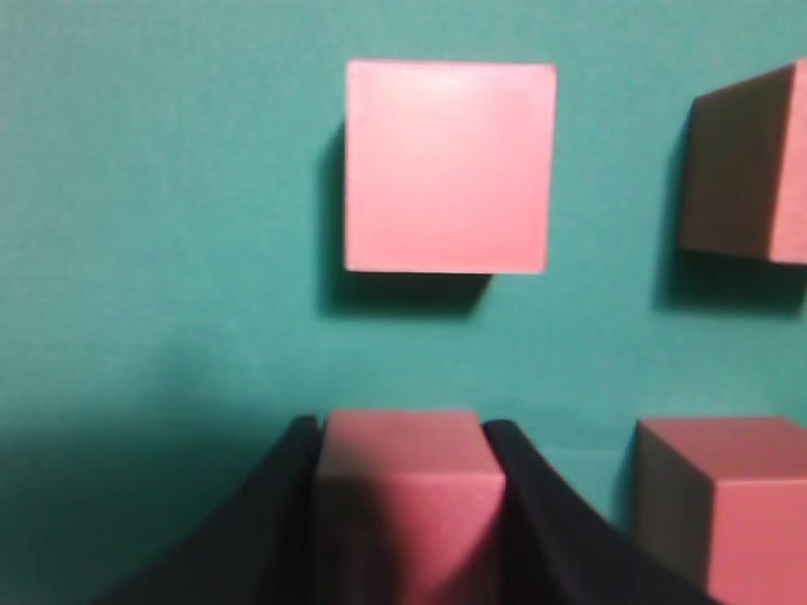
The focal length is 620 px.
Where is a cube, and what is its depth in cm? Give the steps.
Pixel: (449, 141)
Edges: (447, 272), (451, 61)
Apparent size = sqrt((451 - 447)^2 + (272 - 61)^2) = 211 px
Actual size: about 3.1 cm
Depth = focal length * actual size / apparent size = 620 * 3.1 / 211 = 9.1 cm
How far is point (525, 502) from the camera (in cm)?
9.0
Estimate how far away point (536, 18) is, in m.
0.120
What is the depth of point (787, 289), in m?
0.127
